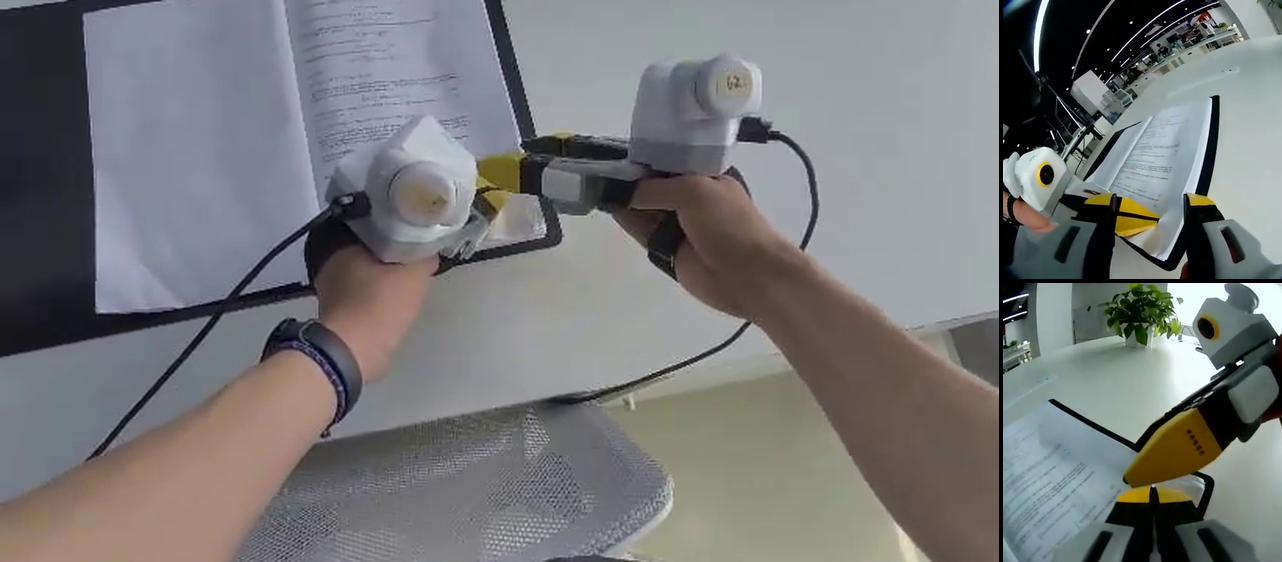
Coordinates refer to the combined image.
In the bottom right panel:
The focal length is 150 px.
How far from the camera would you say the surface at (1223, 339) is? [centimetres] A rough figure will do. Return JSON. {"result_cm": 10}
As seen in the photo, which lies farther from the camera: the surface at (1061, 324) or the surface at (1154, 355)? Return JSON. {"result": "surface at (1061, 324)"}
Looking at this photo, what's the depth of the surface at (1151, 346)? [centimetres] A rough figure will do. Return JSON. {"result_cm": 66}
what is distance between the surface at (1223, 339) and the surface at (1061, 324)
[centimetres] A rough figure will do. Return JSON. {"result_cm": 290}
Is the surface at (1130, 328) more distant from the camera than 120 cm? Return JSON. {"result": false}
